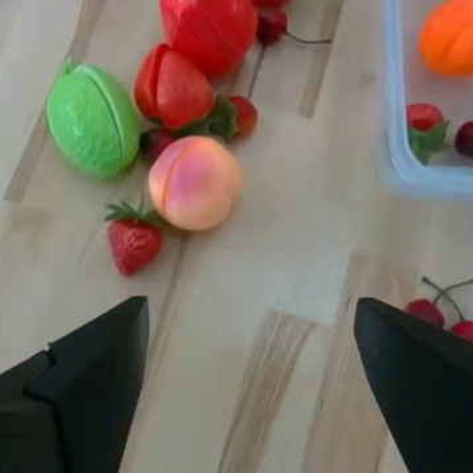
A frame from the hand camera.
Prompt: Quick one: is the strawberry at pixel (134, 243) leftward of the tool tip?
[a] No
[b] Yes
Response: [b]

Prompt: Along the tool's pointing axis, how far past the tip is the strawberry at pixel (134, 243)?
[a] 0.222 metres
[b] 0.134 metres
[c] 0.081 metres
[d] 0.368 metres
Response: [b]

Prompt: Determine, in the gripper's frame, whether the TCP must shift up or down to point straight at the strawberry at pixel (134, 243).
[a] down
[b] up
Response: [a]

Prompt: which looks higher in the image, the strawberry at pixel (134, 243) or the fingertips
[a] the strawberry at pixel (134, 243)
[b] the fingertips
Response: [a]

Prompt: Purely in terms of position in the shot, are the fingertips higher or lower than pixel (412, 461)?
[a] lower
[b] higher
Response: [b]

